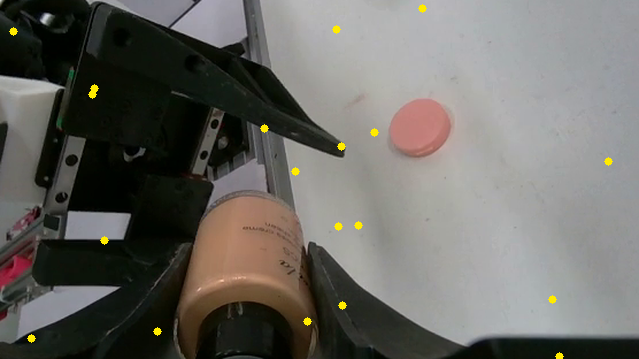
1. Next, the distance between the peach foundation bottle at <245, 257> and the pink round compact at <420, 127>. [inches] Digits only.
13.9
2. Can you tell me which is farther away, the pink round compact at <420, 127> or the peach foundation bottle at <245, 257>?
pink round compact
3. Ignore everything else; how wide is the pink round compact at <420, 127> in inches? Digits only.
2.3
